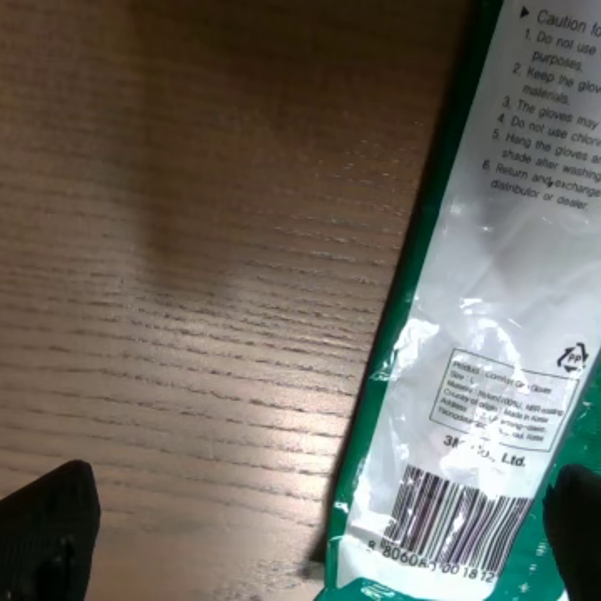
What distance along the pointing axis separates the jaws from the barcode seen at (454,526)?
3.8 centimetres
